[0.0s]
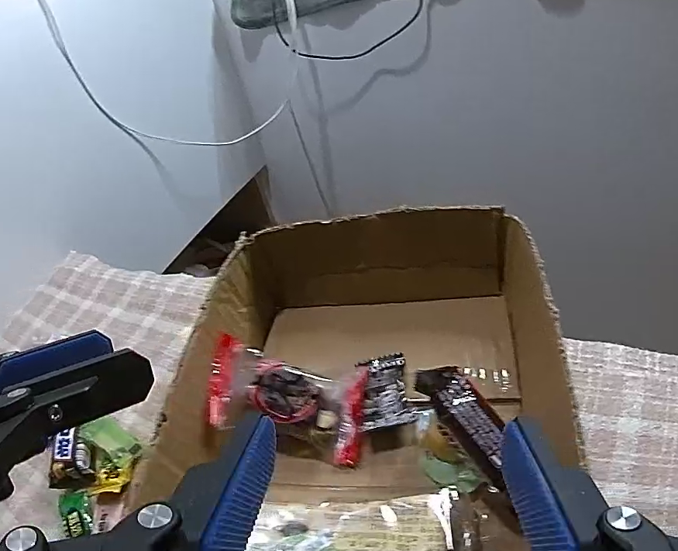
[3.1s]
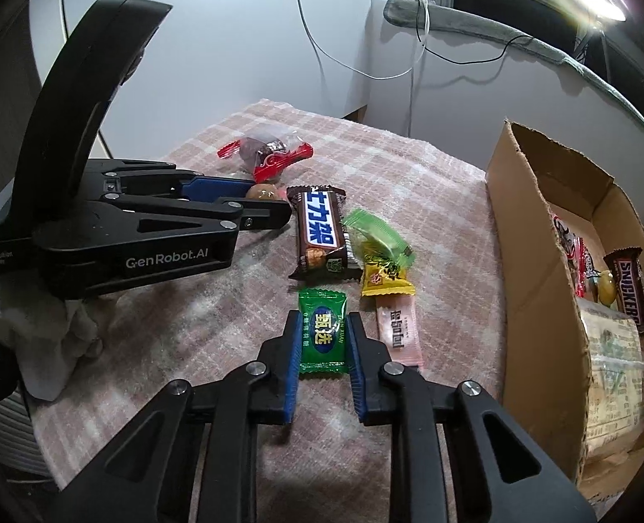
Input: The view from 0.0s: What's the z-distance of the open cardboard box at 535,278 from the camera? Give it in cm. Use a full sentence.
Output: The range from the camera to the open cardboard box at 535,278 is 22.1 centimeters.
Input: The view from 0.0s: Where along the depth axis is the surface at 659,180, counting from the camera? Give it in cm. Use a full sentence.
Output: The surface at 659,180 lies at roughly 52.3 centimeters from the camera.
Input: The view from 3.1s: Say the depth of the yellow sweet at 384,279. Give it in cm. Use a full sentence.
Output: The image puts the yellow sweet at 384,279 at a depth of 13.2 centimeters.
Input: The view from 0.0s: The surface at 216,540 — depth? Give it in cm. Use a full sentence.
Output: The z-distance from the camera to the surface at 216,540 is 7.4 centimeters.
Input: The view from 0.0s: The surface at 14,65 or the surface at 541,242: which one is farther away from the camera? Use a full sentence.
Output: Between the surface at 14,65 and the surface at 541,242, the object deeper in the scene is the surface at 541,242.
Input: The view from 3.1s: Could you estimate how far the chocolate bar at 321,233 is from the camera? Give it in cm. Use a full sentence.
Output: The chocolate bar at 321,233 appears at a camera distance of 14.1 centimeters.
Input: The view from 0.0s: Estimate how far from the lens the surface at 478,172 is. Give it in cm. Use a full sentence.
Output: The camera depth at the surface at 478,172 is 65.6 centimeters.
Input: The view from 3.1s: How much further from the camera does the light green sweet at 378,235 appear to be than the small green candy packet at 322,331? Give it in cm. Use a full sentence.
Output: Relative to the small green candy packet at 322,331, the light green sweet at 378,235 is further back by 2.7 centimeters.
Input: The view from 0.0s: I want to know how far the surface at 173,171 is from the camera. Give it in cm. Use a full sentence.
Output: The distance from the camera to the surface at 173,171 is 65.3 centimeters.
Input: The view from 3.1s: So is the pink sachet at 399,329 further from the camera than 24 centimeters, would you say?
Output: nope
